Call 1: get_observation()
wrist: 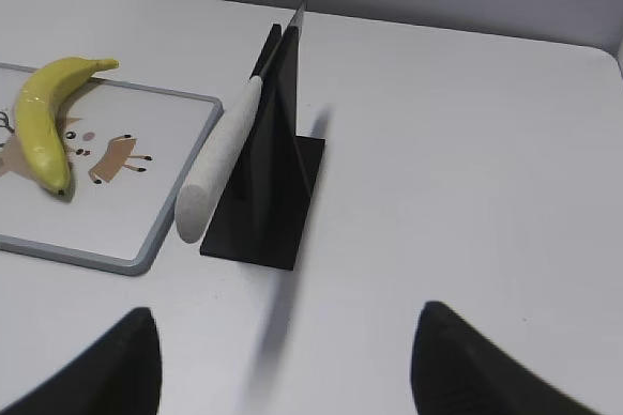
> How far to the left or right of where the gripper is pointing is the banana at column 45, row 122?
Left 20.8 centimeters
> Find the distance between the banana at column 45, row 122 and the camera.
46.4 centimeters
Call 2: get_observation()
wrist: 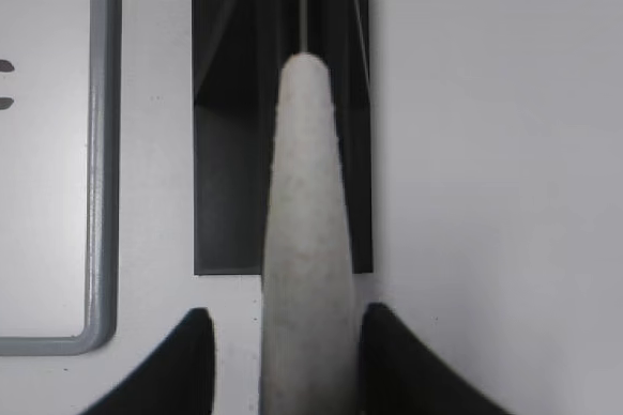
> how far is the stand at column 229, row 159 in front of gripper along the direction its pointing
12.3 centimeters
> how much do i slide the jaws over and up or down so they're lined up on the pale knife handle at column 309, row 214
Right 0.3 centimeters, up 3.8 centimeters
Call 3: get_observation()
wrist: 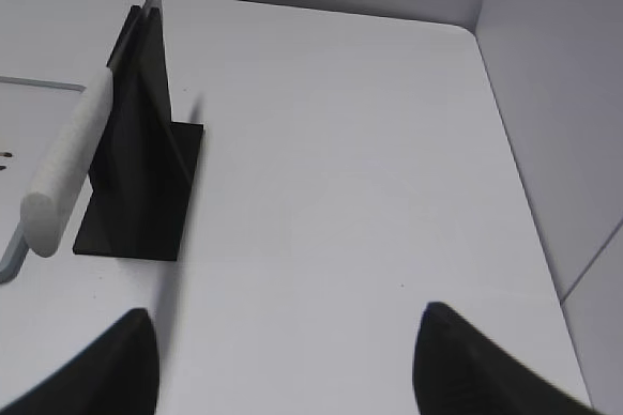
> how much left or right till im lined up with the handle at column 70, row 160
Left 10.8 centimeters
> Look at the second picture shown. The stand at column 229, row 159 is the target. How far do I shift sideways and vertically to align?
Left 2.4 centimeters, up 0.9 centimeters
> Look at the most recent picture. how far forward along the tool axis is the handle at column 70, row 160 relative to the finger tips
16.2 centimeters
